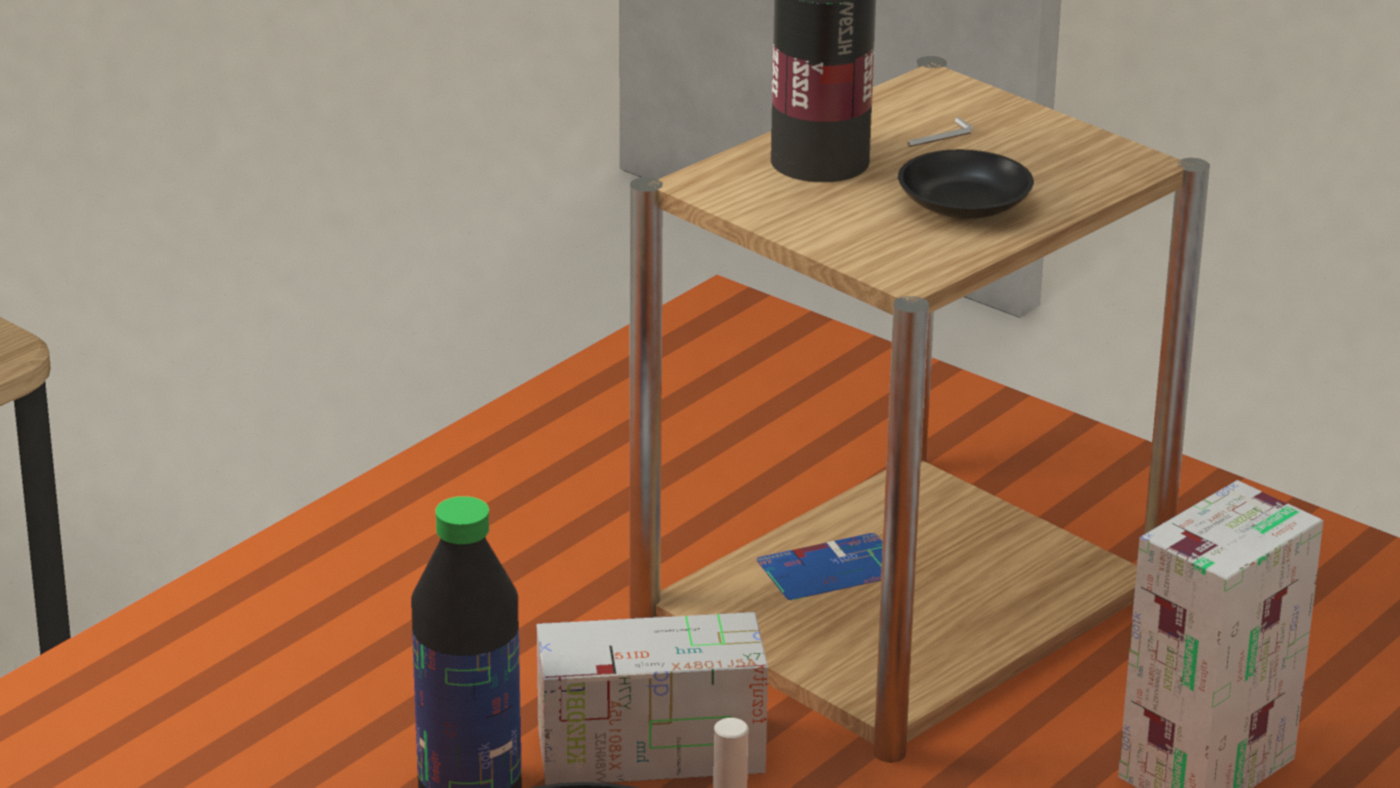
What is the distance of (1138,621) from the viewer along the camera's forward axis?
1.93 metres

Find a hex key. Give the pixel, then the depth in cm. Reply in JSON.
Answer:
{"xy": [944, 135], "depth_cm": 203.9}

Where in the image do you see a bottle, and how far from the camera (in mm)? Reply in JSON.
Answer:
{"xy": [466, 658], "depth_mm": 1887}

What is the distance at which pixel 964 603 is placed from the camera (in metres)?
2.13

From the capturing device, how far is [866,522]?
2.21 m

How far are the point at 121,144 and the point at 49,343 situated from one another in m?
0.52

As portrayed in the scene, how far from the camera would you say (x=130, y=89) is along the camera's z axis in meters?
4.35

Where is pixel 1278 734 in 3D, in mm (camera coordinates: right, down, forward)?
(343, 202, 1978)

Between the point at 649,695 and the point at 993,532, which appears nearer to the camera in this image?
the point at 649,695

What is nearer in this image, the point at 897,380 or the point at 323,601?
the point at 897,380

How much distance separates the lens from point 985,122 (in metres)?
2.06

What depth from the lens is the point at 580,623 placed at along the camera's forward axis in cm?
198.5

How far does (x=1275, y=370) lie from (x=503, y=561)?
172.6 cm

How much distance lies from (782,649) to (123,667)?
41.0 cm

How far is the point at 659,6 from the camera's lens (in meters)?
4.00

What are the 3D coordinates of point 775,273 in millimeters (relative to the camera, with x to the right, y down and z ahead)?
(89, -141, 3916)

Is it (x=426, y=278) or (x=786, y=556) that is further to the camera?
(x=426, y=278)

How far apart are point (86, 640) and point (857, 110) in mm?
593

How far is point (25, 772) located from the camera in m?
1.98
